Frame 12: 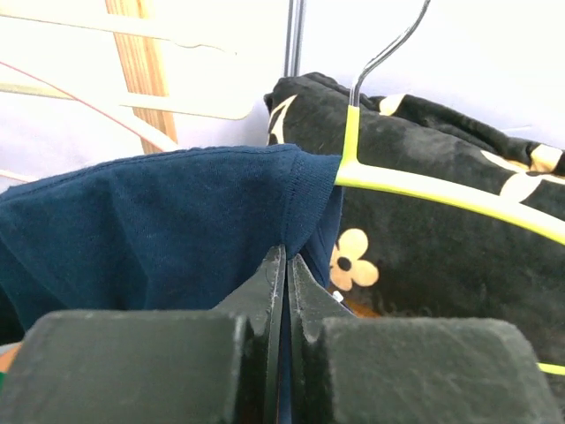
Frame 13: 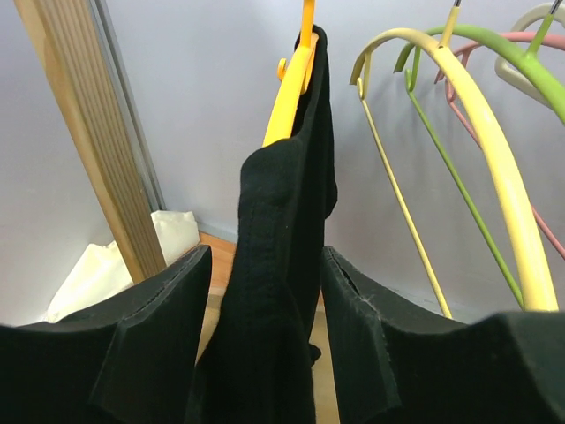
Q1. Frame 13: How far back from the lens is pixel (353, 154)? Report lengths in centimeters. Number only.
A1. 52.3

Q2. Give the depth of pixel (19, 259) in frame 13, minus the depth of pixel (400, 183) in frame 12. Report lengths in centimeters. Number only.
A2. 43.2

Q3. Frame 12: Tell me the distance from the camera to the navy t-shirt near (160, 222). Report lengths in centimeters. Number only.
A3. 14.1

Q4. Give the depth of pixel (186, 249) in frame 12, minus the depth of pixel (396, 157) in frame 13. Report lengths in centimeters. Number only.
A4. -35.3

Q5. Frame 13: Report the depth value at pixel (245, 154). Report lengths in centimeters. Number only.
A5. 61.5

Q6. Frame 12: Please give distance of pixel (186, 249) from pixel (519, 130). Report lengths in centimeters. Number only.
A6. 58.6

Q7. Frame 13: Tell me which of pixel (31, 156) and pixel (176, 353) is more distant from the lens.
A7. pixel (31, 156)

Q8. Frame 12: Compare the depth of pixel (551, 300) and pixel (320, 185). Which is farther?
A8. pixel (551, 300)

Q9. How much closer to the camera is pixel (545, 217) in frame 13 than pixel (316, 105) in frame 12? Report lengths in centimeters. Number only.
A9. 10.8

